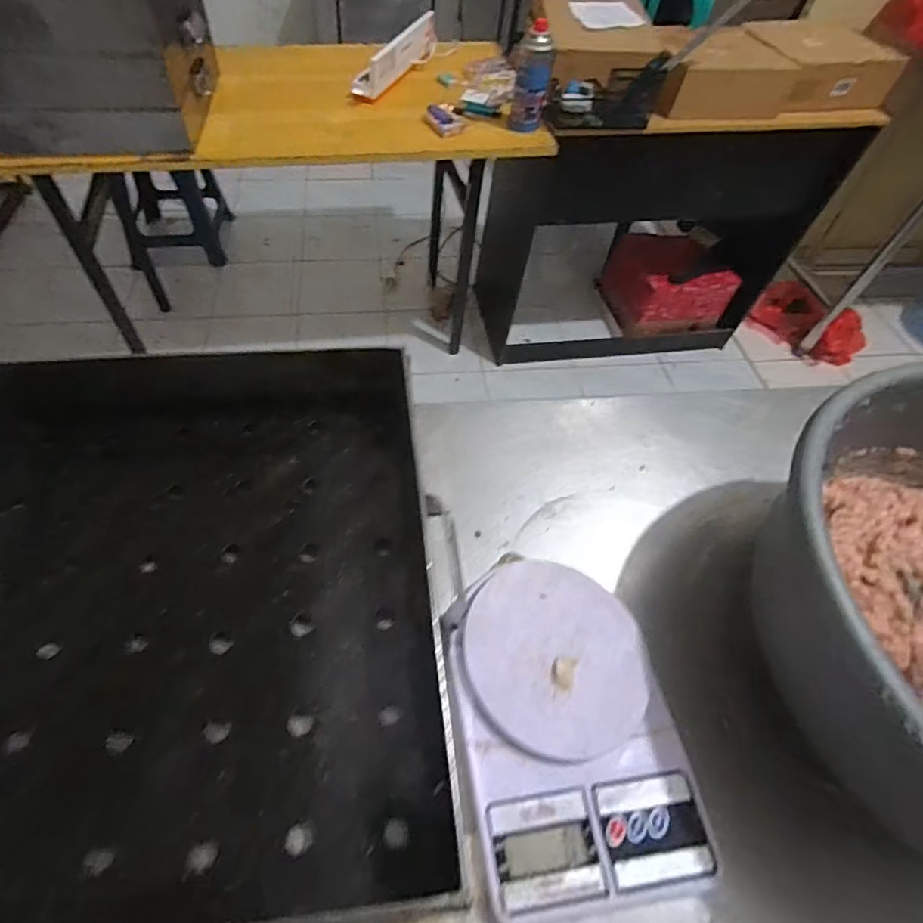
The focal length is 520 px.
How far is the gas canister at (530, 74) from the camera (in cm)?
105.8
